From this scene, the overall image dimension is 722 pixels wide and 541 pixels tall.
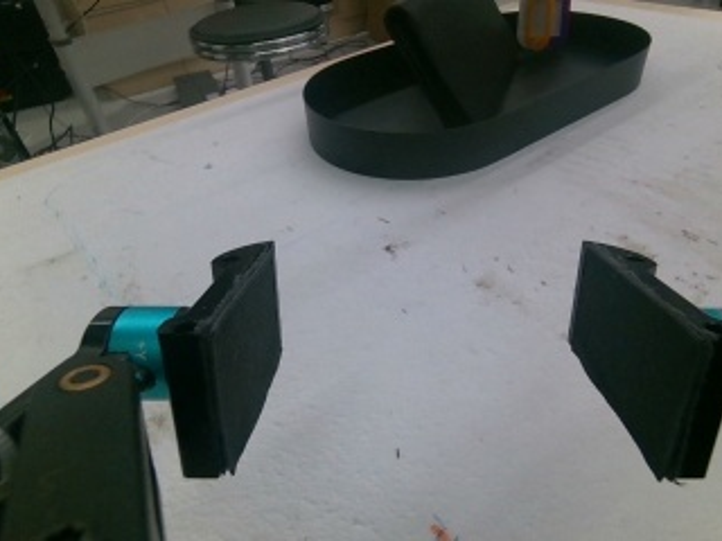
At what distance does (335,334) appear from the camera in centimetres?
20.5

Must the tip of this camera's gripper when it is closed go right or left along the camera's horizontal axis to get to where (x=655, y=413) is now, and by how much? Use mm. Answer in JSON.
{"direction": "right", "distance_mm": 33}

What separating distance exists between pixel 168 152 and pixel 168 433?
9.38 inches

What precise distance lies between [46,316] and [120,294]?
33 mm

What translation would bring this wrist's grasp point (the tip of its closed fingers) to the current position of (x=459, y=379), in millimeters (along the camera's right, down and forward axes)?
(22, 33, 68)

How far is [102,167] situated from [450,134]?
24.0 centimetres

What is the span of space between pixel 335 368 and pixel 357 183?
0.138 metres

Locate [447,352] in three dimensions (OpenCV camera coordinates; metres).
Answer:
(0.034, 0.032, 0.192)

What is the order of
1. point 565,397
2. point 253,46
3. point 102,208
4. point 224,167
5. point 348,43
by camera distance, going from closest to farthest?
point 565,397
point 102,208
point 224,167
point 253,46
point 348,43

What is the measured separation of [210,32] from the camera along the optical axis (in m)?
1.071

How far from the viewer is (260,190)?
0.988ft

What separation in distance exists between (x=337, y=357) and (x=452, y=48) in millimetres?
218

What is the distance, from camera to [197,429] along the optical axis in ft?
0.249

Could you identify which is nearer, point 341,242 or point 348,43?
point 341,242

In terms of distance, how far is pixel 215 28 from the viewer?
1.098 metres

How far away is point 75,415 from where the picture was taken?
0.204ft

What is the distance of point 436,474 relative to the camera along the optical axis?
155 millimetres

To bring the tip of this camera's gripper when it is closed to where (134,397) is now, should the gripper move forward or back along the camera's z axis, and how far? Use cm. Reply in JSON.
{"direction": "back", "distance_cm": 4.7}

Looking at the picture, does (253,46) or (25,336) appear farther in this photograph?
(253,46)

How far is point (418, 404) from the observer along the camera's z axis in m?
0.175

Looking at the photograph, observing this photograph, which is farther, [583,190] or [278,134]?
[278,134]

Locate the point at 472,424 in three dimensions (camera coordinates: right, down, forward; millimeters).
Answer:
(39, 53, 167)

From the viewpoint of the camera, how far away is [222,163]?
33.4 centimetres

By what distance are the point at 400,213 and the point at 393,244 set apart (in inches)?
1.10

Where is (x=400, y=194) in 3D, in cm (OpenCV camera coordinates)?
(2.3, -4.4, 28.3)

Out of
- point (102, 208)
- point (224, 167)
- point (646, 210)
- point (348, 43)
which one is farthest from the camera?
point (348, 43)

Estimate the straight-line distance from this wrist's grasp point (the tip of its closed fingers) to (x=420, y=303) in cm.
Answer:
10.2
